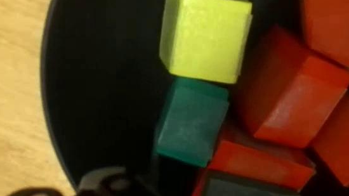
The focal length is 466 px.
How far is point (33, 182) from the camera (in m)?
0.254
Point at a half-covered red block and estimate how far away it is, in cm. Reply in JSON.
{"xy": [261, 166], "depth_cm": 19.0}
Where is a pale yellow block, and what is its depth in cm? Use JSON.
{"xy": [205, 34], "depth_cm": 18.4}
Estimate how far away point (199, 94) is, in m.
0.191
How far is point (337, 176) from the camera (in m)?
0.209
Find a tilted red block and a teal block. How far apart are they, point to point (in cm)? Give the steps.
Tilted red block: pixel (292, 96), depth ≈ 18.4 cm
Teal block: pixel (191, 123), depth ≈ 19.0 cm
Gap across the image ≈ 4.1 cm
Depth gap = 19.0 - 18.4 = 0.6 cm
Straight-line distance = √(gap across the image² + depth gap²) = √(4.1² + 0.6²) = 4.1 cm
